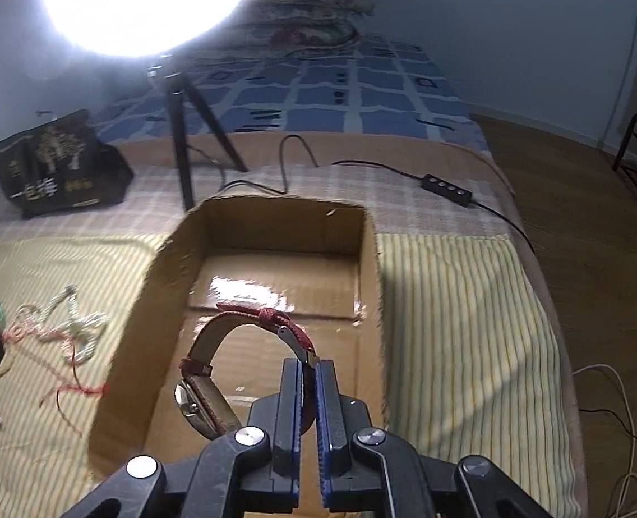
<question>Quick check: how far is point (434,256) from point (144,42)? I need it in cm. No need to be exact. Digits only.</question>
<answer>40</answer>
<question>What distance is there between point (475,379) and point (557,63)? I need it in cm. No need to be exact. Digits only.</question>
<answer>179</answer>
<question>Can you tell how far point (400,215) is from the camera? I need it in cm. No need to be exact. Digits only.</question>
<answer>40</answer>
